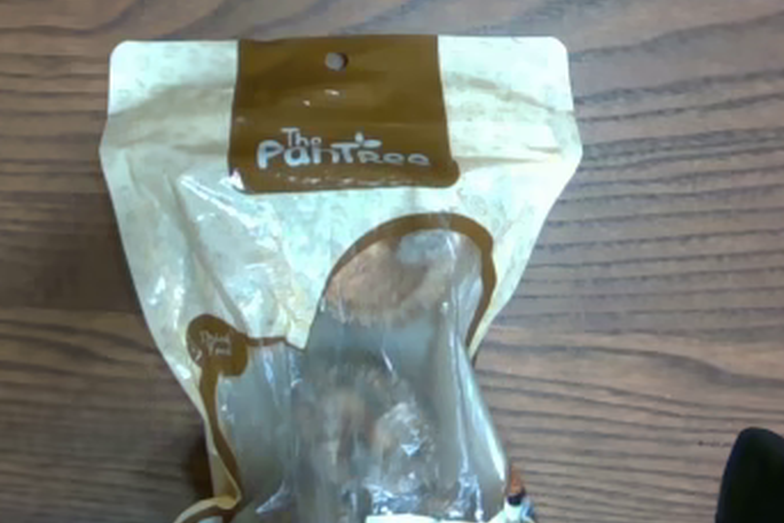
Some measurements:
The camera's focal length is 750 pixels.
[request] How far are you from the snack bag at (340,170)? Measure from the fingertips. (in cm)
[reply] around 14.1 cm
